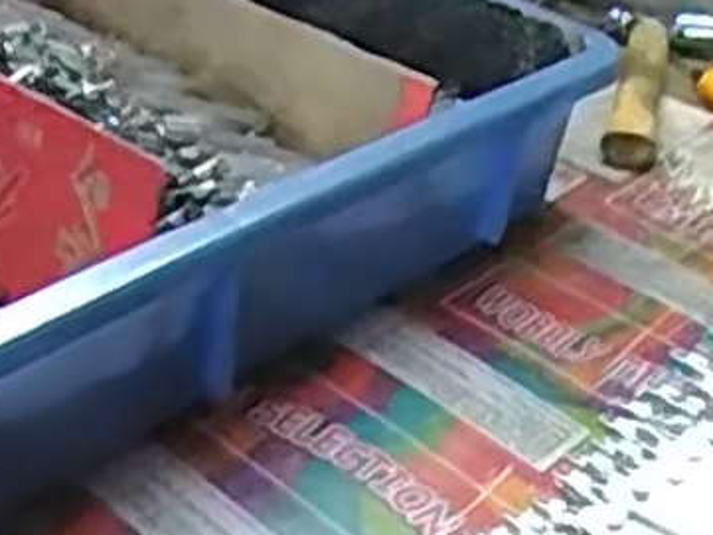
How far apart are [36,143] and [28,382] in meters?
0.108

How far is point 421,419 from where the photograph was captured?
42.9 cm

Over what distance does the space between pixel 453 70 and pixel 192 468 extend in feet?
0.766

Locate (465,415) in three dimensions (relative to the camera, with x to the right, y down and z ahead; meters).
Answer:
(0.037, 0.050, 0.434)

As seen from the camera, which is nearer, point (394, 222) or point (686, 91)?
point (394, 222)

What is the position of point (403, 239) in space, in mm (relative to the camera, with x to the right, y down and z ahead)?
(17, -10, 461)

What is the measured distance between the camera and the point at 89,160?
1.327 ft

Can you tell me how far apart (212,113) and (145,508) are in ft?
0.529

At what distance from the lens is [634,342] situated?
479 mm

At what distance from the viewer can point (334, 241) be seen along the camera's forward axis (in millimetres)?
422

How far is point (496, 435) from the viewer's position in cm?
42.8

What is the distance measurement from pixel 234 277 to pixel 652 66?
0.324 metres

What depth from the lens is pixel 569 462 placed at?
414mm

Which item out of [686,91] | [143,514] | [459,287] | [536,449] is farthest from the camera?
[686,91]

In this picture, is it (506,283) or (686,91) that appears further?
(686,91)

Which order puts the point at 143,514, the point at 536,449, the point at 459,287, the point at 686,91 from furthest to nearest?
the point at 686,91, the point at 459,287, the point at 536,449, the point at 143,514

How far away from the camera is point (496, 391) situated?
0.446m

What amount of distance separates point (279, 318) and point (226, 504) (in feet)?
0.228

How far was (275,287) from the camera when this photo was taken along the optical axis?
41.1 cm

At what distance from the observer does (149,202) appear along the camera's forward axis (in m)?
0.400

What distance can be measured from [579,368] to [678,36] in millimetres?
283

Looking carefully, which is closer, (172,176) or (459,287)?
(172,176)

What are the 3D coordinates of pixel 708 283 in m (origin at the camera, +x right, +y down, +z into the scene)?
(0.141, 0.006, 0.517)
